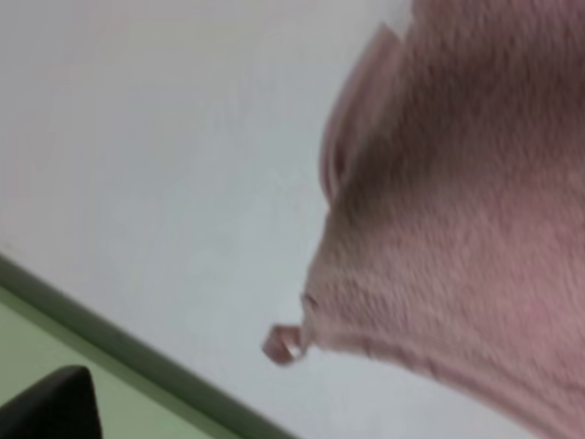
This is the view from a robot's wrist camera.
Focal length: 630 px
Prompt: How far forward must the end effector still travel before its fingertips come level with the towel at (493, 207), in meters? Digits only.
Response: 0.07

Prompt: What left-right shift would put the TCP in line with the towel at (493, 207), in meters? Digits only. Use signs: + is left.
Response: -0.04

